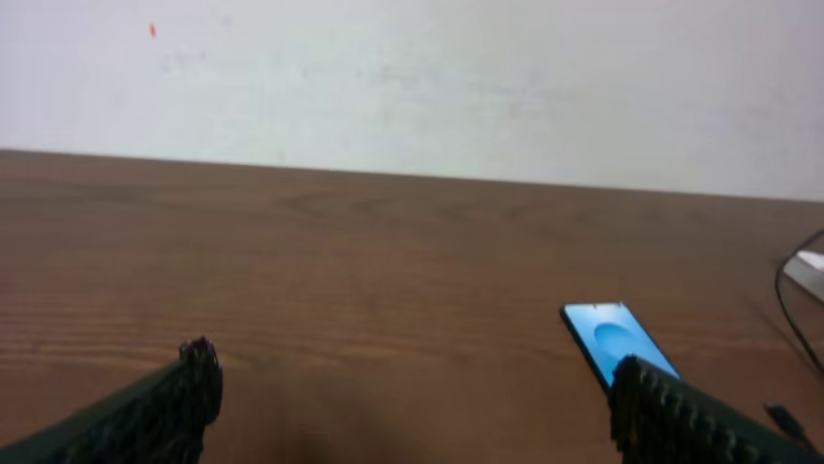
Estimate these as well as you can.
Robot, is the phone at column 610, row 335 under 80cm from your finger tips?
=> yep
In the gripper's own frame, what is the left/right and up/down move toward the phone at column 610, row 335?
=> right by 18.3cm, then down by 18.5cm
